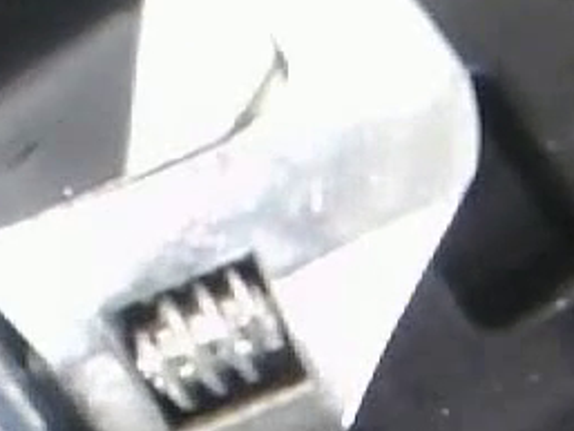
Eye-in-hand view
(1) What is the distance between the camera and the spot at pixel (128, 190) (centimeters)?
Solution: It's 10.4 cm away.
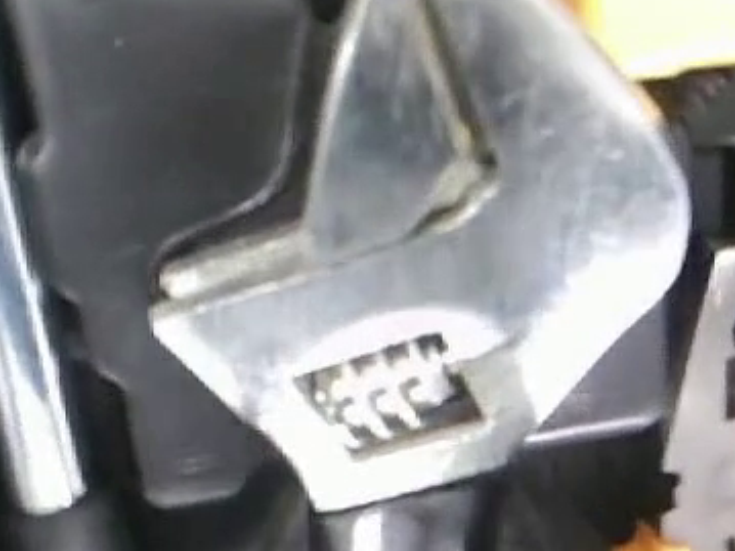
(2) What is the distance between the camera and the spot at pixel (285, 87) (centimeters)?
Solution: It's 13.6 cm away.
